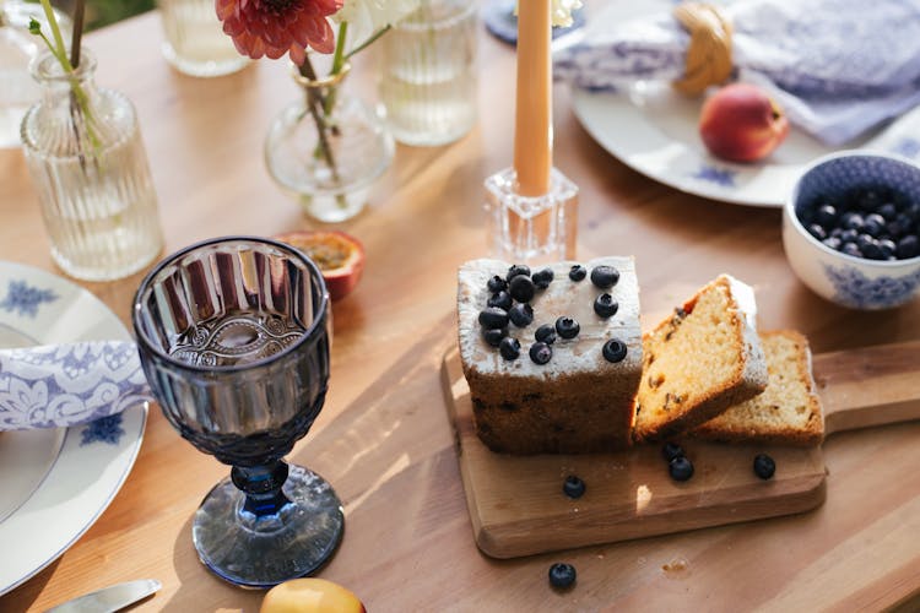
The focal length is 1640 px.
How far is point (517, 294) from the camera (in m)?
0.830
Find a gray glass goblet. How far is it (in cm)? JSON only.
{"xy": [245, 396], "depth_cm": 73.5}
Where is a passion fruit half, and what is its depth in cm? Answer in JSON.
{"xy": [331, 256], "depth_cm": 93.3}
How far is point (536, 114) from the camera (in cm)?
89.2
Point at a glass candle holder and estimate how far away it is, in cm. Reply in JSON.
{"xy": [531, 220], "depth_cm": 92.8}
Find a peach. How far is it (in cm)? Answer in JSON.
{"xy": [742, 123], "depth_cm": 98.4}
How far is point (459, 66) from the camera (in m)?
1.014
